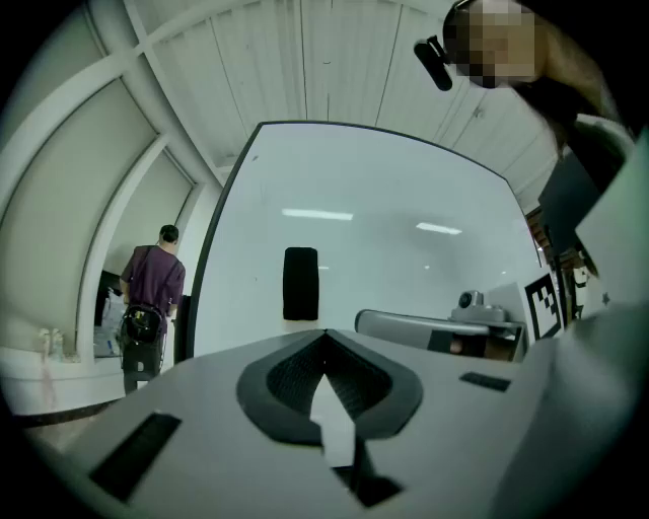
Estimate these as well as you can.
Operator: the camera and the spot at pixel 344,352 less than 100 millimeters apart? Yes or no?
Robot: yes
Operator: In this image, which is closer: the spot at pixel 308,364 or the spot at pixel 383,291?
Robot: the spot at pixel 308,364
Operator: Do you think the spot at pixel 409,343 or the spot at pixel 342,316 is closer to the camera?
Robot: the spot at pixel 409,343
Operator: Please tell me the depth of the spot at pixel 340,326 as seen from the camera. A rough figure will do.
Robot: about 241 millimeters
